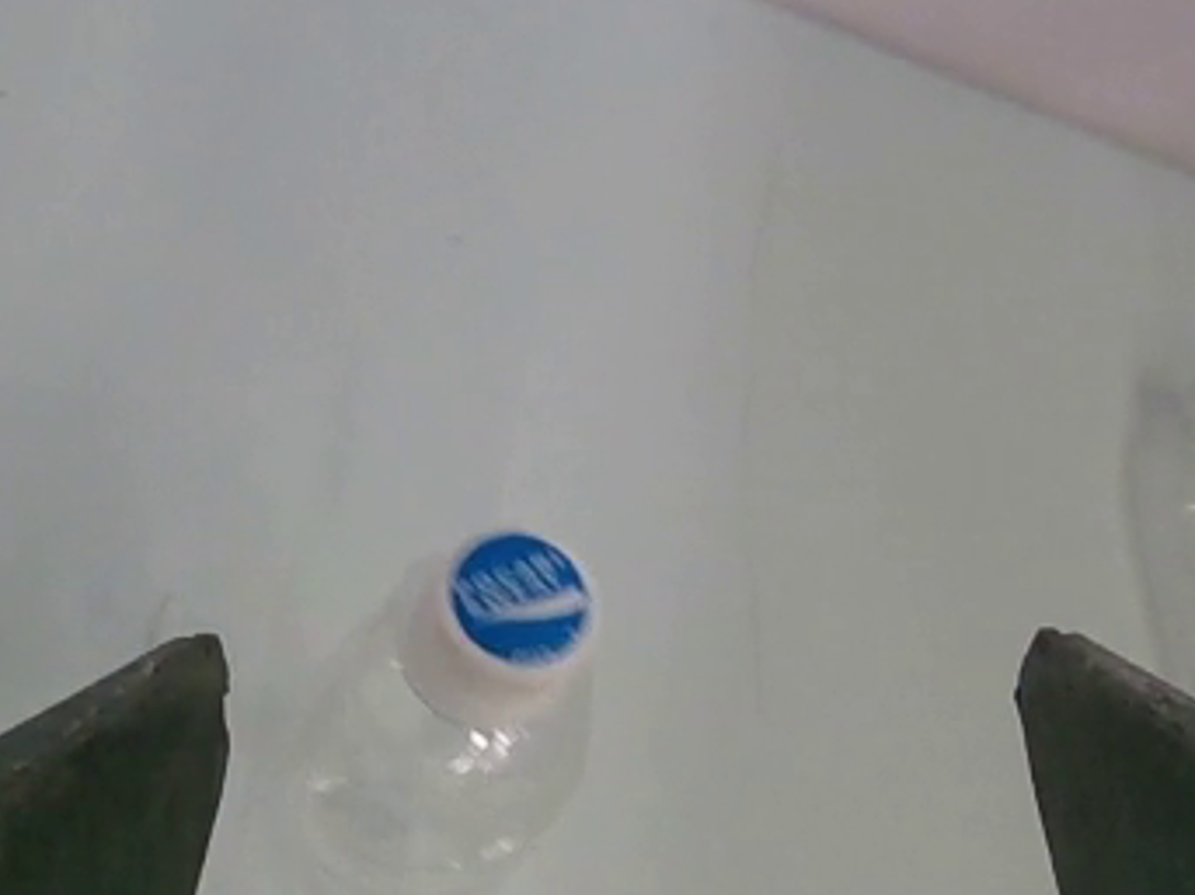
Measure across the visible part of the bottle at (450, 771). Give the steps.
True span ≈ 8.0 cm
Endpoints: (324, 689), (540, 831)
Apparent span = √((540 − 324)² + (831 − 689)²) = 258 px
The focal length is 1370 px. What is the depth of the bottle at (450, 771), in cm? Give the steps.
Distance = focal length × true span ÷ apparent span = 1370 × 8.0 ÷ 258 = 42.5 cm
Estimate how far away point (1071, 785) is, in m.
0.135
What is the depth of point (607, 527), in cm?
48.0
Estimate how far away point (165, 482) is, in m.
0.432
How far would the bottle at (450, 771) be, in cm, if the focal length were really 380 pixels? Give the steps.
Distance = focal length × true span ÷ apparent span = 380 × 8.0 ÷ 258 = 11.8 cm
